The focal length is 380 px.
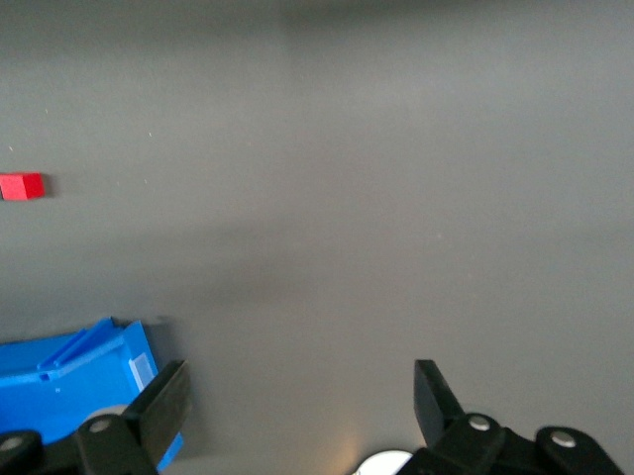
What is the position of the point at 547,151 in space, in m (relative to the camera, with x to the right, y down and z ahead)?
(0.331, -0.127, 0.553)

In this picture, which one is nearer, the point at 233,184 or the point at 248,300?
the point at 233,184

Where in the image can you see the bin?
[69, 381]

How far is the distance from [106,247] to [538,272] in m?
0.694

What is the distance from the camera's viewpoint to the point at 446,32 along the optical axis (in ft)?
1.659

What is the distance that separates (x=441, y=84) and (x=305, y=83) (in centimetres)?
18.7

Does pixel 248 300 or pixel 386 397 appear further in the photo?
pixel 386 397

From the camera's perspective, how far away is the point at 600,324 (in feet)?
2.104

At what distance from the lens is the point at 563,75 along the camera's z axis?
1.709 feet

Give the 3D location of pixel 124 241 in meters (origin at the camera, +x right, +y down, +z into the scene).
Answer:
(-0.310, 0.005, 0.605)

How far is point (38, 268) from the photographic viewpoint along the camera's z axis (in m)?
0.621

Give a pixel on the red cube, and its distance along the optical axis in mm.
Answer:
[22,186], 546 mm

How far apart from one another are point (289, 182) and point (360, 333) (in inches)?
11.12

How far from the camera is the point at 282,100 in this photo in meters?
0.535

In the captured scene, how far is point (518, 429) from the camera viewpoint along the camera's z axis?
713 millimetres

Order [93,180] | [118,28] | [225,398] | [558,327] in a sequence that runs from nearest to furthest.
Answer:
[118,28]
[93,180]
[558,327]
[225,398]

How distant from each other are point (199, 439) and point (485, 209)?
2.185 feet

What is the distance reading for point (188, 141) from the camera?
21.83 inches

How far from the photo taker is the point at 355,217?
0.588 meters
